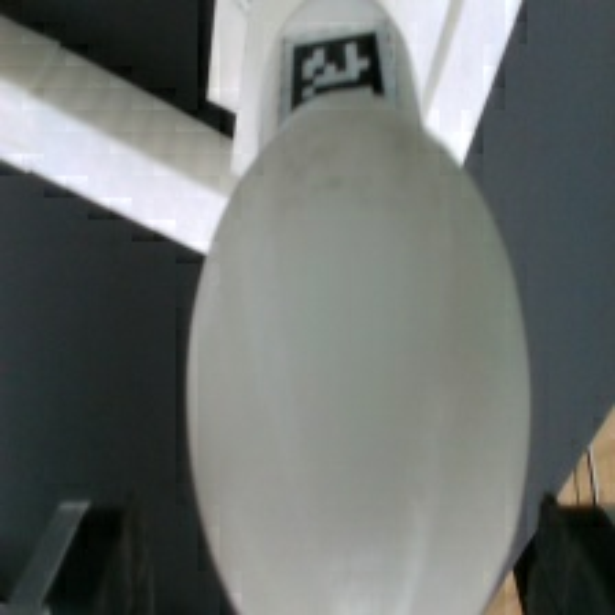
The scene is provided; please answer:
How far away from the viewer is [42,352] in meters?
0.257

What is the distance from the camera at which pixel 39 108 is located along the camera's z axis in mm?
173

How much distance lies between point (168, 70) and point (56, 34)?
49 millimetres

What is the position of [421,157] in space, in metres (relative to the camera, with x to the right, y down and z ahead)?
(0.017, -0.012, 0.066)

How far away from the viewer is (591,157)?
0.216 meters

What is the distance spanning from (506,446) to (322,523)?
1.11 inches

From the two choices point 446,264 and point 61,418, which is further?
point 61,418

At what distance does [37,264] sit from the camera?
23.4 centimetres

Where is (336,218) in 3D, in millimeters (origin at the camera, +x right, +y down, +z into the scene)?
(3, -7, 61)

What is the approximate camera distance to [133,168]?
0.601 ft

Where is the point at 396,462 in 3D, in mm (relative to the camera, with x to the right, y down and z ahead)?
(11, 12, 57)

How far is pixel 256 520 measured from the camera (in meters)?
0.063

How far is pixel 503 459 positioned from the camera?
64 millimetres

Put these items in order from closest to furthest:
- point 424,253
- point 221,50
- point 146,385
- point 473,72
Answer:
point 424,253 < point 473,72 < point 221,50 < point 146,385

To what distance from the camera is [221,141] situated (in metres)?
0.206

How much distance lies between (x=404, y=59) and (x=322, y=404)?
0.073 meters

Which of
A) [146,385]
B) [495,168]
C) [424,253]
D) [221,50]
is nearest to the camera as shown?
[424,253]

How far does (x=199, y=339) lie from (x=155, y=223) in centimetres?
13.4

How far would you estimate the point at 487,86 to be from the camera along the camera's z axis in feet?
0.549

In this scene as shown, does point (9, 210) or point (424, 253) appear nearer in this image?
point (424, 253)

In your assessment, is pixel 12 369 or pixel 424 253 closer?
pixel 424 253

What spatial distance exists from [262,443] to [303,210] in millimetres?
20

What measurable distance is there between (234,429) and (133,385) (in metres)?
0.226
